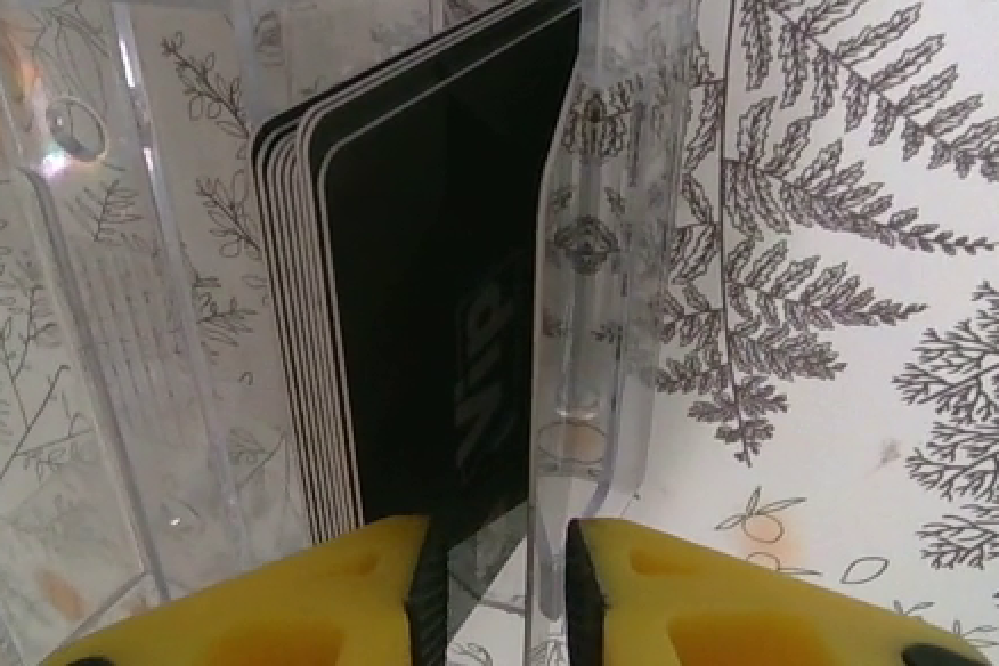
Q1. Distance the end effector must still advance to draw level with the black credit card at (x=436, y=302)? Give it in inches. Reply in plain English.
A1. Looking down the gripper's axis, the fingertips are behind the black credit card at (x=436, y=302) by 0.6 inches.

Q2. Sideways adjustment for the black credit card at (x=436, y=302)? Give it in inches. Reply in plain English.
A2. Relative to the jaws, the side-to-side position of the black credit card at (x=436, y=302) is 0.3 inches left.

